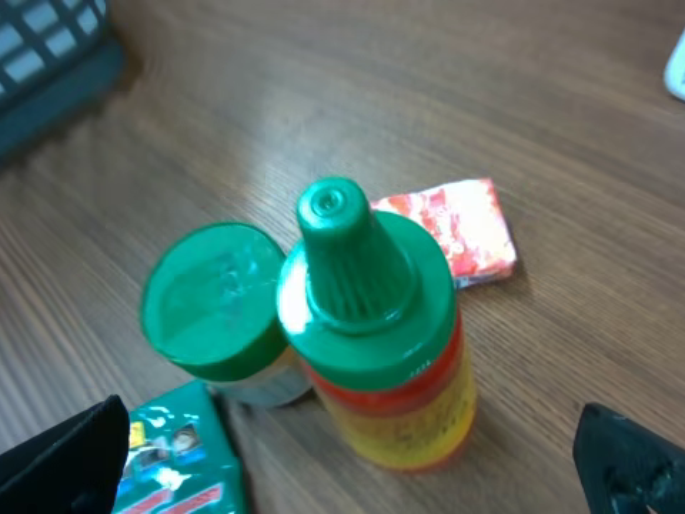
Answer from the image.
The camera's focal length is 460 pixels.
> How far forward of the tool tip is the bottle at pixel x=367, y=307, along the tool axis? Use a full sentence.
The bottle at pixel x=367, y=307 lies ahead of the gripper tips, along the gripper axis, by 0.006 m.
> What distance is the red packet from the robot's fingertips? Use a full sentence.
From the fingertips, the distance to the red packet comes to 0.181 m.
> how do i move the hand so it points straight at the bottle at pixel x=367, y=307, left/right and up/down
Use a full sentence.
The in-plane displacement between the gripper axis and the bottle at pixel x=367, y=307 amounts to 0.003 m to the right and 0.025 m up.
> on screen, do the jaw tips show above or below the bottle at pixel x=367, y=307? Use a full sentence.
In the camera image, the jaw tips are below the bottle at pixel x=367, y=307.
